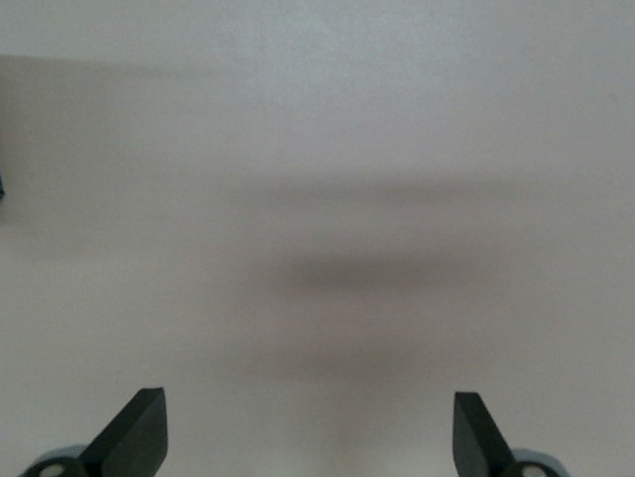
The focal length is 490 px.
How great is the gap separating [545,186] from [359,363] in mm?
298

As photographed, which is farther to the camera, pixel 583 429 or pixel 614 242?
pixel 583 429

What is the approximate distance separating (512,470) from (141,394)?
10.7 cm

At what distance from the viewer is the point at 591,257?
541mm

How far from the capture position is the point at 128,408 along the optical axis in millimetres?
142

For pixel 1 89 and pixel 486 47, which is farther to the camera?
pixel 1 89

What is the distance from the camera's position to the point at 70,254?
585 millimetres

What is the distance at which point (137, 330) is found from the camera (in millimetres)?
605

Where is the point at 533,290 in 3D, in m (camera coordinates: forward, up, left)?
(0.556, -0.060, -0.251)

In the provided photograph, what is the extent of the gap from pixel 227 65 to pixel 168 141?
0.104 m

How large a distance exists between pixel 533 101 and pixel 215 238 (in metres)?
0.379

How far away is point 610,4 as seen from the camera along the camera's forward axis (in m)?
0.470

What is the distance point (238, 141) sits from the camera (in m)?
0.535

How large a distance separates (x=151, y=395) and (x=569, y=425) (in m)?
0.610

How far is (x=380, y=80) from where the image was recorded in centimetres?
50.7

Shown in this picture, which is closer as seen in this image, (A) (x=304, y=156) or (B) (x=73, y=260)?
(A) (x=304, y=156)

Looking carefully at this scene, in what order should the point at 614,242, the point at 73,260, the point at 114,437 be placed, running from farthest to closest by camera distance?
the point at 73,260 → the point at 614,242 → the point at 114,437

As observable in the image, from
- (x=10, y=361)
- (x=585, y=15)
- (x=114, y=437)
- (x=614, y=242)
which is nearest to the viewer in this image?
(x=114, y=437)

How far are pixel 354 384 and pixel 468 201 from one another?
26.0cm

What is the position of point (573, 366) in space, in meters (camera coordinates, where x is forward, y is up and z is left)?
(0.578, -0.156, -0.311)

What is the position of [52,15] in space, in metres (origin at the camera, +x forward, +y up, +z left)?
(0.515, 0.231, 0.275)

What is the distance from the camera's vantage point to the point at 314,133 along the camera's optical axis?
0.527m

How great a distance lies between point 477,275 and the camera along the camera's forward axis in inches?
21.88
